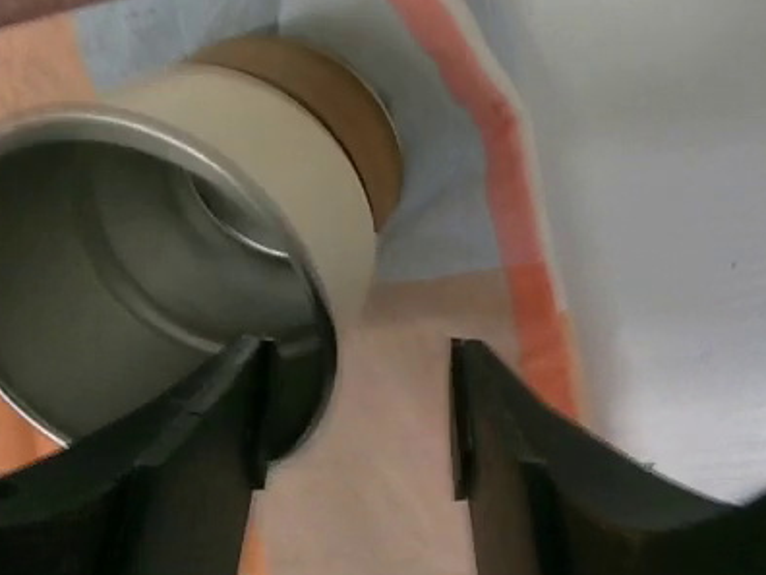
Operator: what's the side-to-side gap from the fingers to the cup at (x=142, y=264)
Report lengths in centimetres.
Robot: 5.2 centimetres to the left
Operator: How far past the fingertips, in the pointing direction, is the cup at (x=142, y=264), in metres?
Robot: 0.031 metres
